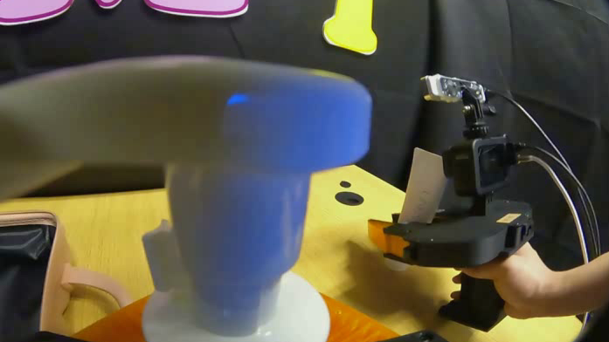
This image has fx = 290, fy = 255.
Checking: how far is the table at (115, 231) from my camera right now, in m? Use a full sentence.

The distance between the lens and the table at (115, 231) is 0.32 meters.

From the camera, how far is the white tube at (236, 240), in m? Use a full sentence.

The camera is separated from the white tube at (236, 240) by 0.06 meters.

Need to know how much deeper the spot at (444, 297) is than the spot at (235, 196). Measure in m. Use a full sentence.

The additional distance from the camera to the spot at (444, 297), beyond the spot at (235, 196), is 0.24 meters.

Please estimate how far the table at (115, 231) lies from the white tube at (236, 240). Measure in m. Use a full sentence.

Measured in 3D, the distance from the table at (115, 231) to the white tube at (236, 240) is 0.36 meters.

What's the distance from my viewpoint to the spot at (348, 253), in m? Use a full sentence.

The depth of the spot at (348, 253) is 0.36 meters.

